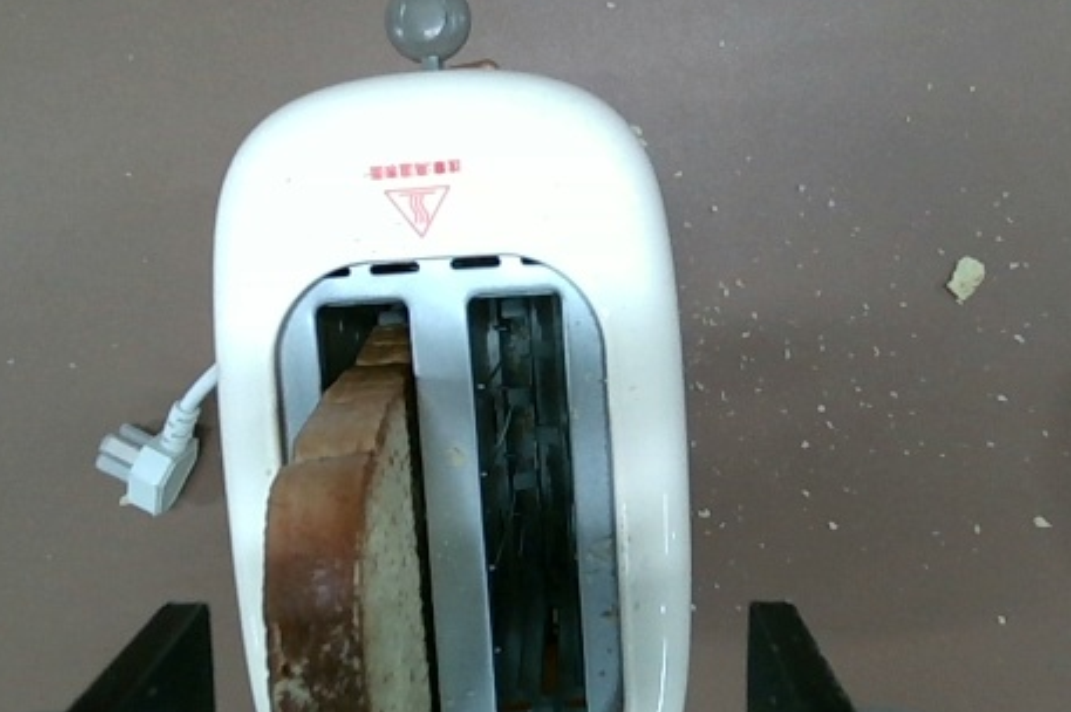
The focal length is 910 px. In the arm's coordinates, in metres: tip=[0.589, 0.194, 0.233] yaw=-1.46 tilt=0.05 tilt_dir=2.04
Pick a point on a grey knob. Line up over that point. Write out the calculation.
Grey knob: at (430, 10)
Where the gripper would land: (520, 456)
Gap right in the picture ≈ -0.023 m
Gap up in the picture ≈ 0.127 m
Picture right, in the arm's axes = (cos(yaw), sin(yaw)) = (cos(-1.46), sin(-1.46)) = (0.111, -0.994)
Picture up, in the arm's axes = (-sin(yaw), cos(yaw)) = (0.994, 0.111)
Move = gap right × picture right + gap up × picture up = -0.023 × (0.111, -0.994) + 0.127 × (0.994, 0.111) = (0.124, 0.037) m
Goal = tip + move = (0.589, 0.194) + (0.124, 0.037) = (0.713, 0.231) m
Distance to move = √(0.124² + 0.037²) = 0.129 m
Lined up to begin with (within 0.02 m)? 0.129 ≥ 0.02, so no
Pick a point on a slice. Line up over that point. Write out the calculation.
Slice: at (340, 603)
Where the gripper would land: (520, 456)
Gap right in the picture ≈ -0.029 m
Gap up in the picture ≈ -0.002 m
Picture right, in the arm's axes = (cos(yaw), sin(yaw)) = (cos(-1.46), sin(-1.46)) = (0.111, -0.994)
Picture up, in the arm's axes = (-sin(yaw), cos(yaw)) = (0.994, 0.111)
Move = gap right × picture right + gap up × picture up = -0.029 × (0.111, -0.994) + (-0.002) × (0.994, 0.111) = (-0.005, 0.029) m
Goal = tip + move = (0.589, 0.194) + (-0.005, 0.029) = (0.584, 0.223) m
Distance to move = √((-0.005)² + 0.029²) = 0.029 m
Lined up to begin with (within 0.02 m)? 0.029 ≥ 0.02, so no
